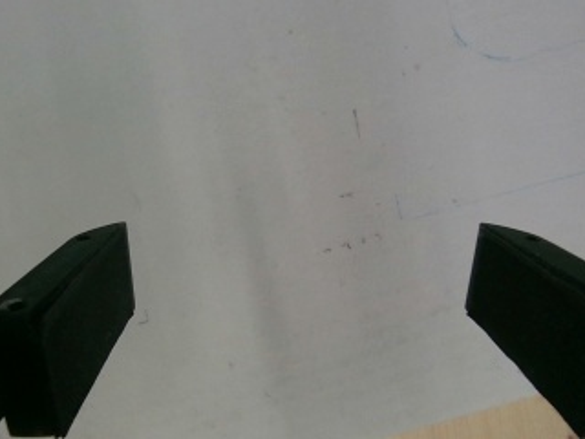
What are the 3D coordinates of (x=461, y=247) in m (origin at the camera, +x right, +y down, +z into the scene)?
(0.095, 0.016, 0.231)

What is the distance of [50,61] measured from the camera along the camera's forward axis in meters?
0.192

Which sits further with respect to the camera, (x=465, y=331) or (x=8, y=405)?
(x=465, y=331)

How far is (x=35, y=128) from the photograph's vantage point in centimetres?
19.4

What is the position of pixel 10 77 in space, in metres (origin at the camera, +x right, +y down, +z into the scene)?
(-0.143, -0.072, 0.190)

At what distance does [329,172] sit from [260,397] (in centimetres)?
13.0

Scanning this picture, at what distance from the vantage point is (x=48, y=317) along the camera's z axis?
0.061 meters

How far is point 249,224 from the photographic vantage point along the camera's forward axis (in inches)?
8.38

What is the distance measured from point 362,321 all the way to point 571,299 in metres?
0.160

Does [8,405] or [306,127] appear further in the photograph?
[306,127]

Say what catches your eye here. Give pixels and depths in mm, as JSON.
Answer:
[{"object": "white sheet", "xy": [260, 138], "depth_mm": 211}]

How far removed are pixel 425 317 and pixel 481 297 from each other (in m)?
0.142

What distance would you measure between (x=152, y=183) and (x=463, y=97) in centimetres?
17.5

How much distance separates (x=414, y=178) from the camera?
22.4cm

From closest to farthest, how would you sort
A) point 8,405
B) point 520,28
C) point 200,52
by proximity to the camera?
1. point 8,405
2. point 200,52
3. point 520,28

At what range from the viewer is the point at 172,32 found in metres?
0.200

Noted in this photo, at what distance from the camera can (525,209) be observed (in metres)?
0.235

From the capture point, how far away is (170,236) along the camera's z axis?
20.7 cm
